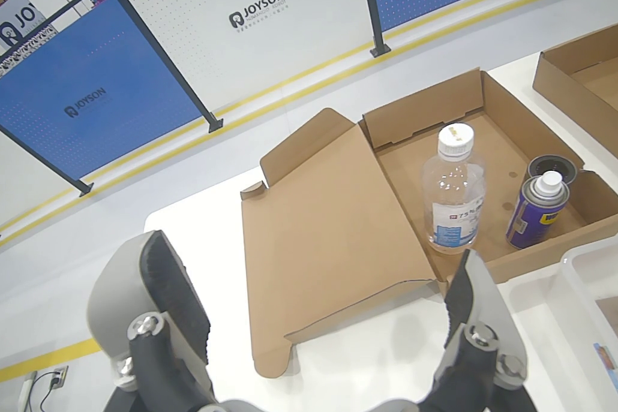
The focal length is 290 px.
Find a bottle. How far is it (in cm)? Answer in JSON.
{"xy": [453, 175], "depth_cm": 27.8}
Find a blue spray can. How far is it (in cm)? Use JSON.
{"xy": [544, 197], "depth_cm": 28.4}
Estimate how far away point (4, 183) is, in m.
2.512
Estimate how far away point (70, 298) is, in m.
1.864
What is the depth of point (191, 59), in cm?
205.4
